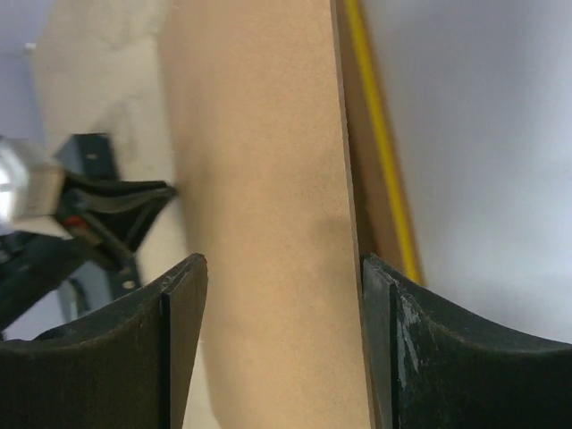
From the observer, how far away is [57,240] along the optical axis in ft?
1.027

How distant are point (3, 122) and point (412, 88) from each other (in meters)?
0.819

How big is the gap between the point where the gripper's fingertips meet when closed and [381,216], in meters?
0.094

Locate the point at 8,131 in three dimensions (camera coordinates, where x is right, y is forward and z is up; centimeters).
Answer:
(-53.7, 74.5, 16.0)

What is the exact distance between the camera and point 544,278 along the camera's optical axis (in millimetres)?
178

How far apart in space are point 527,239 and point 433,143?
6.6 cm

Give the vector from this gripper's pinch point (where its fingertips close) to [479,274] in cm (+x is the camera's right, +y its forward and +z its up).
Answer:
(10.2, 5.0, -1.4)

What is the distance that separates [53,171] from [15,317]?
0.133 meters

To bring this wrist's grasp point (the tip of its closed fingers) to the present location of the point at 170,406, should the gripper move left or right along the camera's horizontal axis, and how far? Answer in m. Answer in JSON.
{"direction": "left", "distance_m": 0.029}

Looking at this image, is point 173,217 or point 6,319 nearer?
point 6,319

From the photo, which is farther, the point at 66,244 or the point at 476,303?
the point at 66,244

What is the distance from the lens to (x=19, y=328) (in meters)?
0.700

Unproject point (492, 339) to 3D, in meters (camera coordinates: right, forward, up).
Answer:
(0.036, 0.067, -0.022)

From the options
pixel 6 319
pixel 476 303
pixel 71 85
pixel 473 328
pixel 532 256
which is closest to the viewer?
pixel 473 328

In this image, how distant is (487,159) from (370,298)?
108mm

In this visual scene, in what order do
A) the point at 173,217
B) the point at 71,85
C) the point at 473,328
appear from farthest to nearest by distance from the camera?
the point at 71,85, the point at 173,217, the point at 473,328

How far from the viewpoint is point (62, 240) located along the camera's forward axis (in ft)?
1.025

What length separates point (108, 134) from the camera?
0.526 meters

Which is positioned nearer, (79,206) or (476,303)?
(476,303)

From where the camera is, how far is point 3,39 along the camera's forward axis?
721 mm

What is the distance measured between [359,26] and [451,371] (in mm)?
203

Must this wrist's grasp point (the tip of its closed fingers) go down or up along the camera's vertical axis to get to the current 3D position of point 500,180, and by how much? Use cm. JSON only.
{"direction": "up", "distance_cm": 3.4}

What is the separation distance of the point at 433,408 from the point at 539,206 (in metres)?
0.140

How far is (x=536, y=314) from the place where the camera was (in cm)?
18.3

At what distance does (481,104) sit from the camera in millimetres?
186

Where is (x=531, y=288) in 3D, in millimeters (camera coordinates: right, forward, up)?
(117, 183, -35)

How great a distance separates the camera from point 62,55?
61.8 cm
